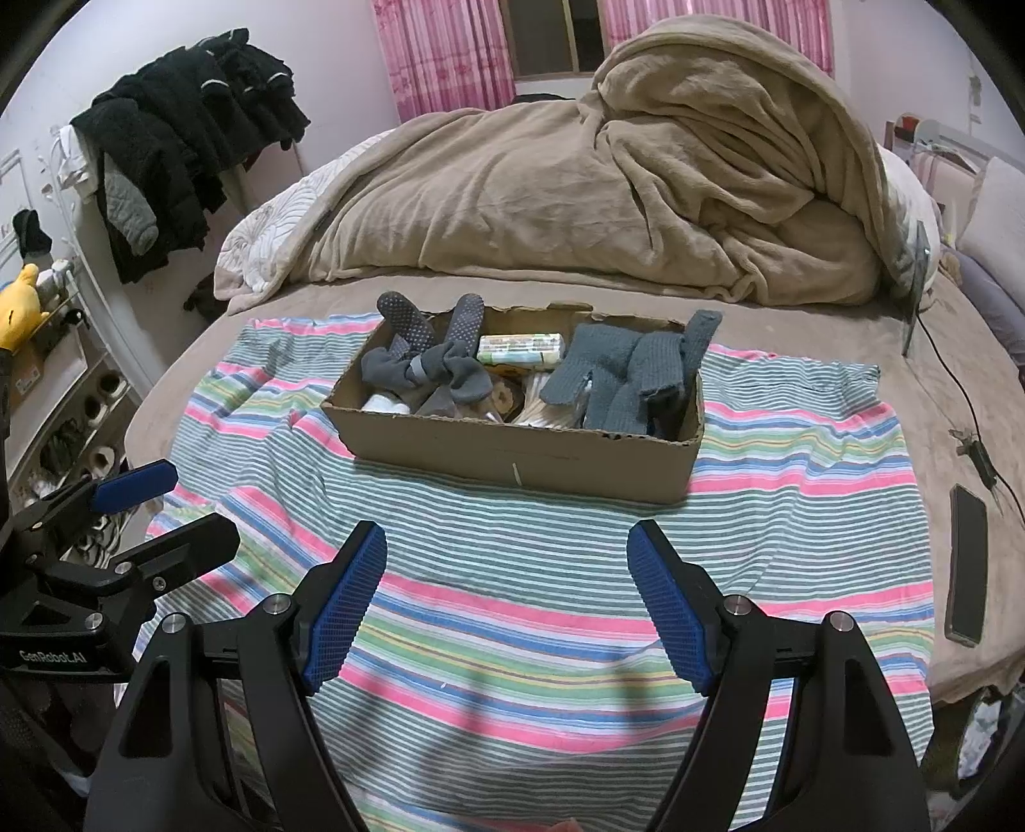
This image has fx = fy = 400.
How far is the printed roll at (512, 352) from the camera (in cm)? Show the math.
True size ≈ 6.4 cm
Endpoints: (477, 352), (562, 352)
Apparent size = 562 - 477 = 85 px
Depth = focal length * true size / apparent size = 400 * 6.4 / 85 = 30.1 cm
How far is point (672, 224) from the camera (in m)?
0.409
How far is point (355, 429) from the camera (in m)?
0.271
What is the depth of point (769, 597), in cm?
18.8
